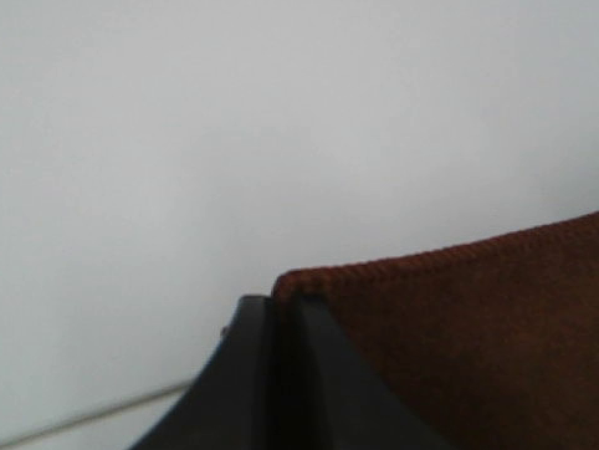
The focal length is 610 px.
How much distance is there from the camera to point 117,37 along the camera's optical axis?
0.380 m

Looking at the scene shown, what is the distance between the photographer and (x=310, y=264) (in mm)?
282

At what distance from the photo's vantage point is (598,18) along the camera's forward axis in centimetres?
38.5

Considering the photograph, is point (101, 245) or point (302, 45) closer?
point (101, 245)

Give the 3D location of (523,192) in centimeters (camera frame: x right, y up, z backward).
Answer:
(11.0, 1.6, -30.6)

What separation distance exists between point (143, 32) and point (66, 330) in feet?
0.672

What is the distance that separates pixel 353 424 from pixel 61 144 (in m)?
0.294

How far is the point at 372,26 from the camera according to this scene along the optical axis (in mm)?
382

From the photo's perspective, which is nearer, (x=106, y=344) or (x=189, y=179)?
(x=106, y=344)

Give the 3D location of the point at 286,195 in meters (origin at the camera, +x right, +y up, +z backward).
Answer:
(-0.007, 0.015, -0.306)

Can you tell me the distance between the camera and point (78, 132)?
333 millimetres

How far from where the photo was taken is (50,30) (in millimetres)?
385

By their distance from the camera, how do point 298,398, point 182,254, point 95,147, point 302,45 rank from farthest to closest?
1. point 302,45
2. point 95,147
3. point 182,254
4. point 298,398

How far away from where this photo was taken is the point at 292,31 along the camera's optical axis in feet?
1.249

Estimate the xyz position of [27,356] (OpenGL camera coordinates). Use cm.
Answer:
(-11.3, -5.4, -25.9)

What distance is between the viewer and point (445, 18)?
0.387 meters

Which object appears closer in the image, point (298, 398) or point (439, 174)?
point (298, 398)

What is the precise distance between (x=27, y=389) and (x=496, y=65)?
29.7 centimetres

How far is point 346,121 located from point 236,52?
0.087 metres

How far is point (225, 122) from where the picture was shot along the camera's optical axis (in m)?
0.336

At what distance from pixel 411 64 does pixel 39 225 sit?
226mm

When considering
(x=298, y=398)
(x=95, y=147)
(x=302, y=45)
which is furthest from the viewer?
(x=302, y=45)
